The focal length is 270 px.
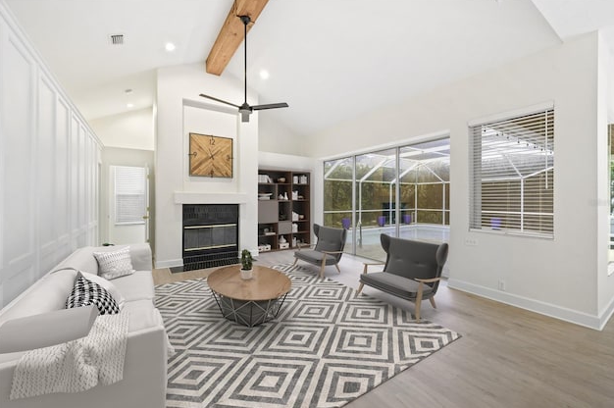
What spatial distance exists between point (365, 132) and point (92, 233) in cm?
562

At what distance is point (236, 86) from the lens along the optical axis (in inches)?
243

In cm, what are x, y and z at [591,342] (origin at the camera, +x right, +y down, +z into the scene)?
(275, 134, 260)

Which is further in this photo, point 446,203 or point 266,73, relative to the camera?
point 266,73

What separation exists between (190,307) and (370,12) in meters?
4.48

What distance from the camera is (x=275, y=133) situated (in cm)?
762

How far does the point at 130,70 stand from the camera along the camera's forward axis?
479cm

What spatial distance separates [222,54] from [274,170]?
285 centimetres

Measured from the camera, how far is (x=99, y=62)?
405 cm

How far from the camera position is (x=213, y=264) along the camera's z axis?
5568mm

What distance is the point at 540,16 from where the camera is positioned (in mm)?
2948

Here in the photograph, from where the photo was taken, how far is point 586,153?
292 centimetres

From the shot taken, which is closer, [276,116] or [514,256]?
[514,256]

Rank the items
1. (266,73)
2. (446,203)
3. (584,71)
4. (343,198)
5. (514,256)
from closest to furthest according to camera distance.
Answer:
1. (584,71)
2. (514,256)
3. (446,203)
4. (266,73)
5. (343,198)

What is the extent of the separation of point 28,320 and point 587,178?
464 centimetres

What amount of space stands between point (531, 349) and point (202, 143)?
5.98m

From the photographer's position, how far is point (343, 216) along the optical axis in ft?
22.2

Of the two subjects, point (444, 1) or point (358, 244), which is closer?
point (444, 1)

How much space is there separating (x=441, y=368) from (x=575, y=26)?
3.64 meters

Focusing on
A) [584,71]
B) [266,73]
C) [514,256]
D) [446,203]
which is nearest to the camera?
[584,71]

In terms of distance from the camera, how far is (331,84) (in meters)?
5.42

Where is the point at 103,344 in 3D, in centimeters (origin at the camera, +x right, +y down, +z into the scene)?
(-106, 73, 142)

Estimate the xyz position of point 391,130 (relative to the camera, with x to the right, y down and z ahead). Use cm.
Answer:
(162, -140, 517)
